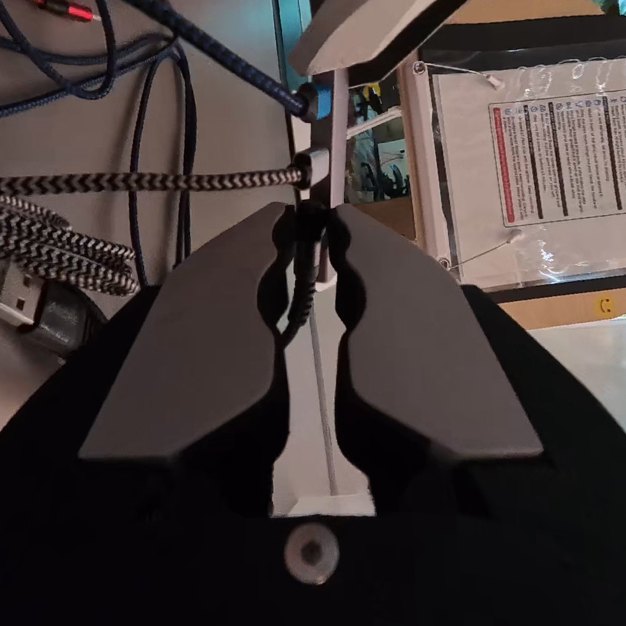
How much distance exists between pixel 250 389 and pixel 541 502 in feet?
0.142

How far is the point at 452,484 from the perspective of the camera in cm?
6.6

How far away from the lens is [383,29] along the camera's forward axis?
10.5 centimetres

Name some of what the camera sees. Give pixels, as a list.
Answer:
- black cable (301,274)

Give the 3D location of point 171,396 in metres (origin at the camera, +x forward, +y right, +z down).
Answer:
(0.076, -0.022, 0.012)

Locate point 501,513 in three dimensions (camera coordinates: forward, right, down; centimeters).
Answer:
(6.2, 2.4, 2.4)

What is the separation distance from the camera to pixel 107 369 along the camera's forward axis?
0.263ft

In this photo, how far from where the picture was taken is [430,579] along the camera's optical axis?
5.4 centimetres

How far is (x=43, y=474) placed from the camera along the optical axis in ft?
0.219

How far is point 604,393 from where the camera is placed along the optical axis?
12.600 ft

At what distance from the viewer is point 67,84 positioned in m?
0.167

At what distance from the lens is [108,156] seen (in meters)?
0.201
